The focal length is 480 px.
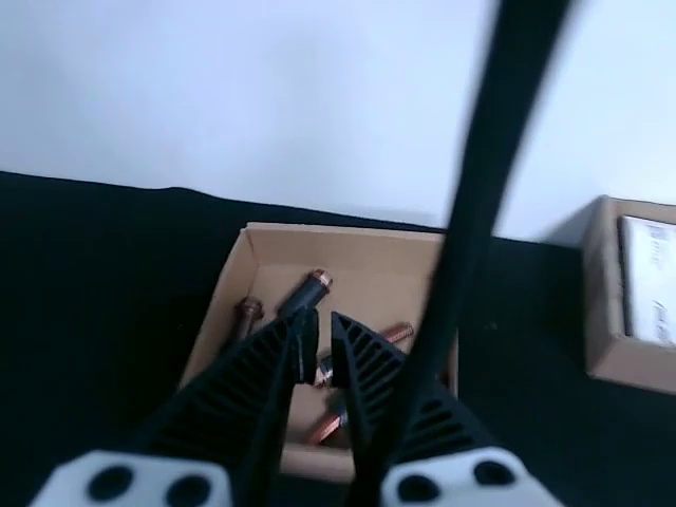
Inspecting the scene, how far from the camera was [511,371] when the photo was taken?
315mm

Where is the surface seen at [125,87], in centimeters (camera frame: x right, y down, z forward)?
(-15.2, -11.6, 35.2)

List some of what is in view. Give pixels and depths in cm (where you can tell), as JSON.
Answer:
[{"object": "white wall", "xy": [264, 95], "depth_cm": 33.2}, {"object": "black cable", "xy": [475, 210]}]

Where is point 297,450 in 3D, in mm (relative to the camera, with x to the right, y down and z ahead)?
(-20, 117, 275)

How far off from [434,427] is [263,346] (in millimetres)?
44

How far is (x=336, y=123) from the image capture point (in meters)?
0.335

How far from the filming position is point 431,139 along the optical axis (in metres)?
0.329

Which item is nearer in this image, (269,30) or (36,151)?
(269,30)

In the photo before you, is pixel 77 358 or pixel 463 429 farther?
pixel 77 358

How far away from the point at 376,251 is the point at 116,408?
0.678 feet

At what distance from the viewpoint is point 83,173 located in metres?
0.451

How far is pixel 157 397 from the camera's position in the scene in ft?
1.062

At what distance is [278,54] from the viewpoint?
0.303m

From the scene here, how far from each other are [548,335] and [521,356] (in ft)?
0.085

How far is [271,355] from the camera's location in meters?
0.110

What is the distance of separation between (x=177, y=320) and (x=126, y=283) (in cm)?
6.4

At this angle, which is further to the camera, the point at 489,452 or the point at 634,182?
the point at 634,182

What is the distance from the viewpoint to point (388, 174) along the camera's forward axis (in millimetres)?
362
